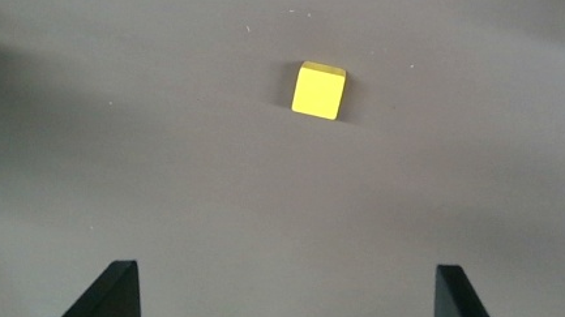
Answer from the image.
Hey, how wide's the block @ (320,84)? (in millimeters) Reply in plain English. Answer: The block @ (320,84): about 49 millimeters.
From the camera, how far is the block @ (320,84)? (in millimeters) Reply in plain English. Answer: Close to 544 millimeters.
